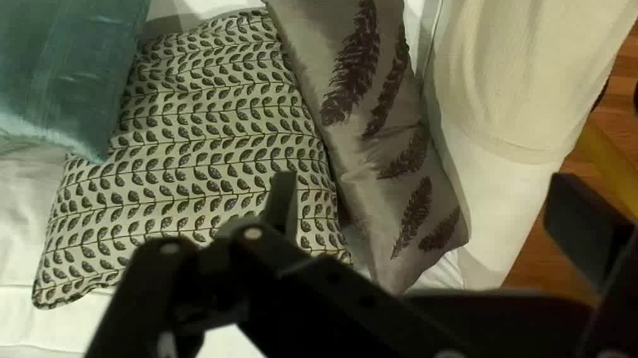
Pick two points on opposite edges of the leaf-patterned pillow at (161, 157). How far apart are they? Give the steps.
Actual size: about 35.7 cm
Opposite edges: (64, 172), (317, 133)
Size in the image = sqrt((317 - 64)^2 + (172 - 133)^2) = 256 px
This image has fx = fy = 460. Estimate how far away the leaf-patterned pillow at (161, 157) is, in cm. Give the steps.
Depth = focal length * actual size / size in the image = 460 * 35.7 / 256 = 64.1 cm
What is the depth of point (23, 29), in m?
0.586
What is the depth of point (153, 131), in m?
0.639
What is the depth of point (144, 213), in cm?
59.6
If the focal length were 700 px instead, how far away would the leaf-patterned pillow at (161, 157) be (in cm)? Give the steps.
Depth = focal length * actual size / size in the image = 700 * 35.7 / 256 = 97.6 cm
